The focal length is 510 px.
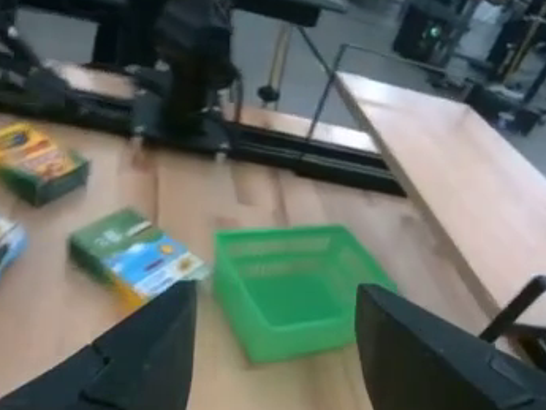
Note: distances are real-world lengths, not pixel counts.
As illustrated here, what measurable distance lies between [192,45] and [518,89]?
4478 millimetres

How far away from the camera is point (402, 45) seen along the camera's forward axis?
4597 mm

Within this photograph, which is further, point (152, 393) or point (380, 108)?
point (380, 108)

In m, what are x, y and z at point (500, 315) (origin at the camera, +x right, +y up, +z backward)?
(0.139, -0.068, -0.322)

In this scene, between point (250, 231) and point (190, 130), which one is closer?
point (250, 231)

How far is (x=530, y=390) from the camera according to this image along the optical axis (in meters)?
0.065

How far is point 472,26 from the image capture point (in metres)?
4.532

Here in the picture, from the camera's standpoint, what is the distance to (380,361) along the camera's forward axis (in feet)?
0.305

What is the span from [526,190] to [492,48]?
437.8cm

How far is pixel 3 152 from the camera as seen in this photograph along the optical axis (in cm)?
48.7

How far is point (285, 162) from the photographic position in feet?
2.281

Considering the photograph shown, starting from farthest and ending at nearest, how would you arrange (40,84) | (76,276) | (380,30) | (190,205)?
(380,30), (190,205), (76,276), (40,84)

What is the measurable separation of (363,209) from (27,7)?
0.674 metres

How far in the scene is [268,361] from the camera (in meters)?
0.421

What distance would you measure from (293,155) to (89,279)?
0.356 m

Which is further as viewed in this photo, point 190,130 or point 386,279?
point 190,130

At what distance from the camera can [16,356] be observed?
0.347 m

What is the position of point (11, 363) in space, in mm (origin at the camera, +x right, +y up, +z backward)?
(-181, -110, -341)

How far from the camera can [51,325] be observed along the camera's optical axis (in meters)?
0.377

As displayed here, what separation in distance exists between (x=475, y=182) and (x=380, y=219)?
203mm

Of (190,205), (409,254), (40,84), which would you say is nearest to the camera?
(40,84)

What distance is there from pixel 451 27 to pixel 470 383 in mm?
4844

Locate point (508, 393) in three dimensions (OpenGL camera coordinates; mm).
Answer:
(29, -23, -64)
